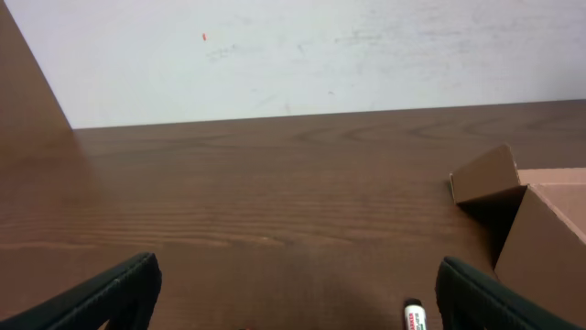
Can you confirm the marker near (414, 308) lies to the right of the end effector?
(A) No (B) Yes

(B)

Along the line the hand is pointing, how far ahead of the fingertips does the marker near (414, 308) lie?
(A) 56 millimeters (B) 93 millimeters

(B)

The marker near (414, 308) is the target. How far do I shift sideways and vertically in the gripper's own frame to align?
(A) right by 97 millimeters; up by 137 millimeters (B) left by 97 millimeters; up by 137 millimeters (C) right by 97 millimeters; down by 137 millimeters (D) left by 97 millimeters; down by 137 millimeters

(C)

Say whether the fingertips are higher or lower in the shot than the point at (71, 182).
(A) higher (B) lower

(B)

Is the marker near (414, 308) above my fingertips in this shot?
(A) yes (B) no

(B)

